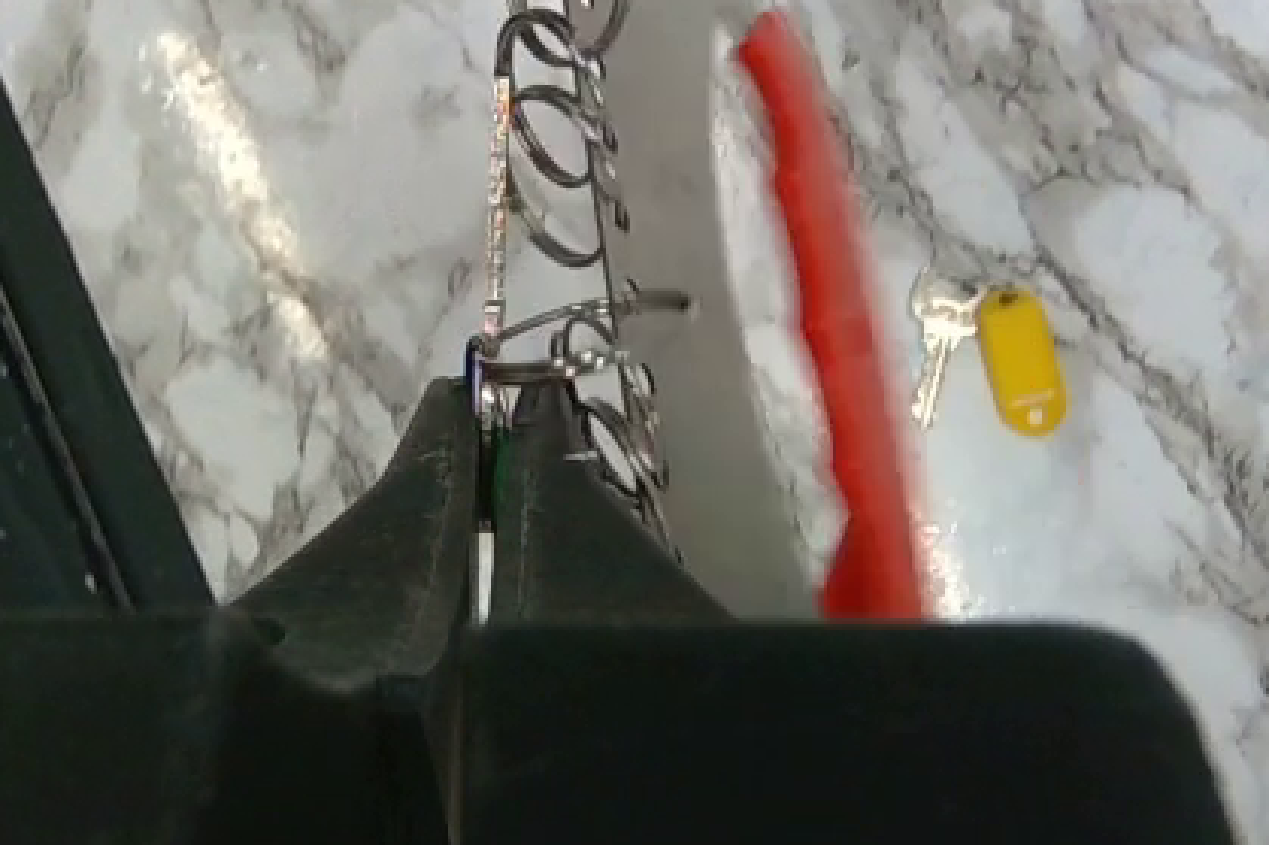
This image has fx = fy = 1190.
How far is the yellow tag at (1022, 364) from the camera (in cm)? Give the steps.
True size ~ 4.9 cm
Endpoints: (1003, 288), (1040, 435)
Apparent size = sqrt((1040 - 1003)**2 + (435 - 288)**2) = 152 px
Distance = focal length * true size / apparent size = 1190 * 4.9 / 152 = 38.4 cm
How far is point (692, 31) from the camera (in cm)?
40.8
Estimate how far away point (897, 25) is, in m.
0.402
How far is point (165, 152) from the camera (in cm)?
42.1
